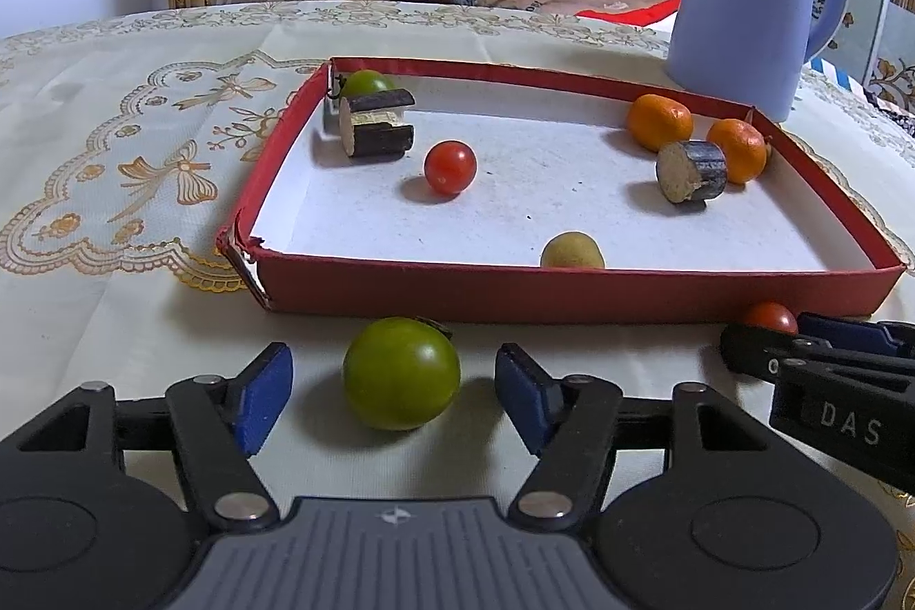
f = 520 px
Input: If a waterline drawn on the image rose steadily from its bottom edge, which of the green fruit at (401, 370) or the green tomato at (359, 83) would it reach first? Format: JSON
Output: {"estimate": "the green fruit"}
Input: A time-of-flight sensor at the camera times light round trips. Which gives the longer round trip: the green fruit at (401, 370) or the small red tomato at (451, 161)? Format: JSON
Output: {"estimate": "the small red tomato"}
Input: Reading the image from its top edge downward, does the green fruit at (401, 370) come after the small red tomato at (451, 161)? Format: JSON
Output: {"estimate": "yes"}
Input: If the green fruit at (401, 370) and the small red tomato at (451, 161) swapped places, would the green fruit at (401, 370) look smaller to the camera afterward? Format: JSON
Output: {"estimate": "yes"}
